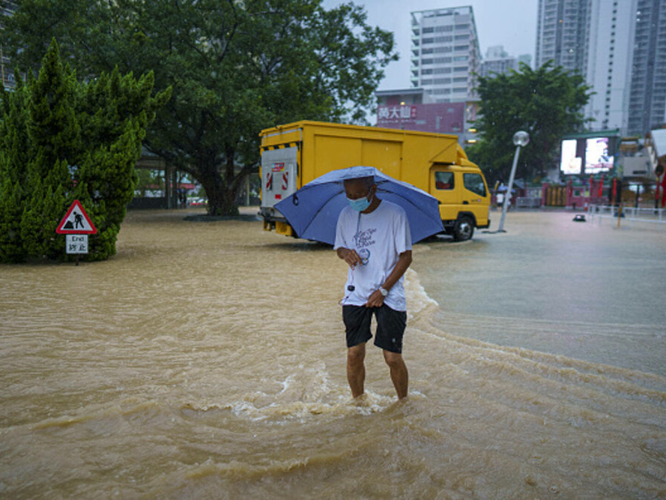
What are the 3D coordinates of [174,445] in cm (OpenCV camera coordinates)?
(-98, 121, 324)

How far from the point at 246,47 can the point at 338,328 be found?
21180mm

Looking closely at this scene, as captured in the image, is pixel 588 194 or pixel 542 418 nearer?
pixel 542 418

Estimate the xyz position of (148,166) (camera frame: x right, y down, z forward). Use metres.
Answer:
(-12.58, -5.73, 35.79)

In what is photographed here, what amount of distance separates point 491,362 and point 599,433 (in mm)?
1459

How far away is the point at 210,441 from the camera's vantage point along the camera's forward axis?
3.31m

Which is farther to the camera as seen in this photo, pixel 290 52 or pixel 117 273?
pixel 290 52

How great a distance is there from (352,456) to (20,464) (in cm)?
188

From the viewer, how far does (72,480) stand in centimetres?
280

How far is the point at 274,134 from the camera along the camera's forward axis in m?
14.4

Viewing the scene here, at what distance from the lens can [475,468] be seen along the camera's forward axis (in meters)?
3.01

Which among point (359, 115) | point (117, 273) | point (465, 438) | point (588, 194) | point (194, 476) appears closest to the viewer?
point (194, 476)

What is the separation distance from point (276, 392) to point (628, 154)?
74.7 meters

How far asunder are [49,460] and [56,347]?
7.84ft

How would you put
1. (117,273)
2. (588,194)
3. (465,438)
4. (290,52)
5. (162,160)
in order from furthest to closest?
(588,194)
(162,160)
(290,52)
(117,273)
(465,438)

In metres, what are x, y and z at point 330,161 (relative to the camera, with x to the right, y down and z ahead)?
(-0.08, -2.25, 13.35)

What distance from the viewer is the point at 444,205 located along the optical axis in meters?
16.0

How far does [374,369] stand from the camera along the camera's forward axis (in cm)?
473

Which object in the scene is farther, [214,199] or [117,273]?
[214,199]

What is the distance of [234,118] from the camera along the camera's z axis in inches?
900

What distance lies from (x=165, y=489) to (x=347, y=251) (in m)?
1.77

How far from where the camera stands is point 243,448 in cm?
322

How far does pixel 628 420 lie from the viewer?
12.0 feet
